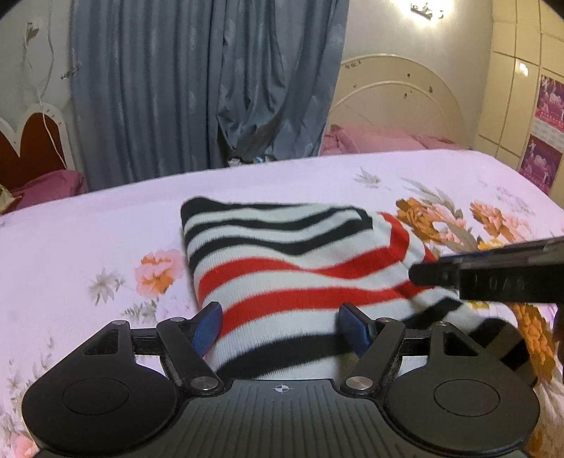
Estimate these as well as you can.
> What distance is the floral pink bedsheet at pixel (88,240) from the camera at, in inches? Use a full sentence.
From where the picture was taken, the floral pink bedsheet at pixel (88,240) is about 10.6 in away.
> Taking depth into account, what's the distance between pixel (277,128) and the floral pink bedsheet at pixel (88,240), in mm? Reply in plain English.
Straight-line distance, pixel (277,128) to the floral pink bedsheet at pixel (88,240): 1227 mm.
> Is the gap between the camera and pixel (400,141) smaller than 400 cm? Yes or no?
Yes.
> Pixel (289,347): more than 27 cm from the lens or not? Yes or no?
No.
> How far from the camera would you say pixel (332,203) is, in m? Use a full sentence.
Relative to the camera, pixel (332,203) sits at a depth of 0.360 m.
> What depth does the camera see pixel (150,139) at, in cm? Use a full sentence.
The range from the camera to pixel (150,139) is 118.6 cm.
